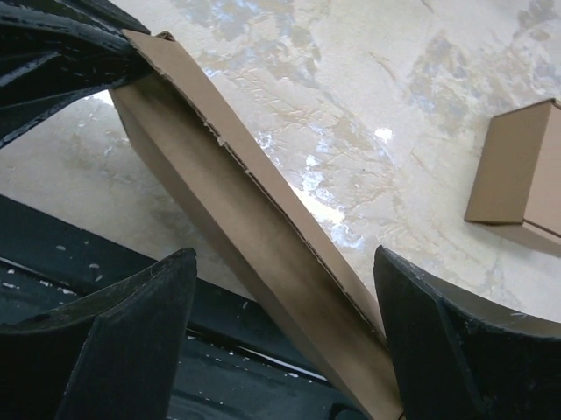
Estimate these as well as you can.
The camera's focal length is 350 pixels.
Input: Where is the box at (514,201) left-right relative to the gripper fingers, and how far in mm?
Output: 194 mm right.
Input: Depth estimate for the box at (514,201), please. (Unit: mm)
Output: Approximately 289 mm.
